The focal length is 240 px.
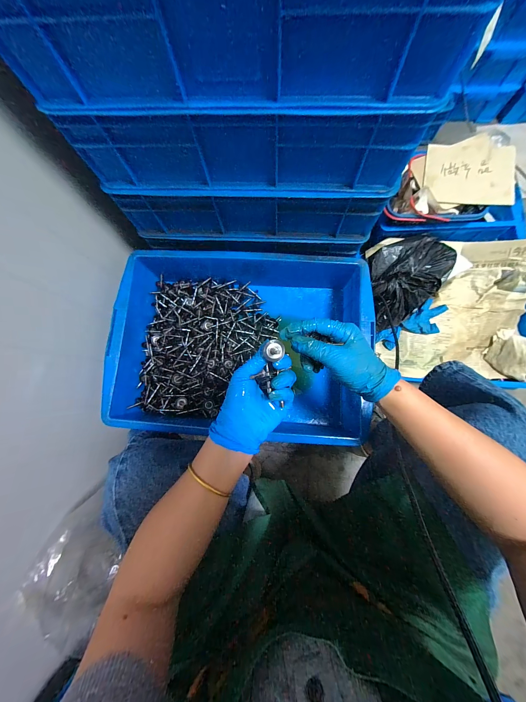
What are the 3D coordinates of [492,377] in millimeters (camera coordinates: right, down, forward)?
(661, 76, 683)

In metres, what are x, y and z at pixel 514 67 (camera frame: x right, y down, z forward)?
(0.768, -0.865, 0.724)

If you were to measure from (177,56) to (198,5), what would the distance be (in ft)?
0.136

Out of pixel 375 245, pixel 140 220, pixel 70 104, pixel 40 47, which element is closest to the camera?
pixel 40 47

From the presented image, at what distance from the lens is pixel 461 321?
0.628 meters

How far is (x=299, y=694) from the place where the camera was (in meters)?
0.183

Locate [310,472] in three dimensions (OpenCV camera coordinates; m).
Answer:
(0.143, 0.367, 0.717)

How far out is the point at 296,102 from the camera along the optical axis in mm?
265

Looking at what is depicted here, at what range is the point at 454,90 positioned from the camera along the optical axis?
750mm

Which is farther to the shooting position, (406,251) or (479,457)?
(406,251)

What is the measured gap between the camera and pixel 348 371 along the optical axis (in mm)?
260

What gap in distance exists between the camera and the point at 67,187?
16.32 inches

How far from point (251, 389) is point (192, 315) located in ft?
1.076

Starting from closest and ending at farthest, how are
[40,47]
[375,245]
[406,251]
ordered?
[40,47], [406,251], [375,245]

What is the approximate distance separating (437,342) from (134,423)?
72.6 cm

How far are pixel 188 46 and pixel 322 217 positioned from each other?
295mm

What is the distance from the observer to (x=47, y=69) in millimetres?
247

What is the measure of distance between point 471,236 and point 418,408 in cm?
72.9

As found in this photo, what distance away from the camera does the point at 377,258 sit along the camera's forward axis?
582mm

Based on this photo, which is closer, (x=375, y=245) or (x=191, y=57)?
(x=191, y=57)

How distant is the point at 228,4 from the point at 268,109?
0.256ft

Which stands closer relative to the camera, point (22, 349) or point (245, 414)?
point (245, 414)

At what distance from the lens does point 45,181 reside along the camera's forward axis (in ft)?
1.253
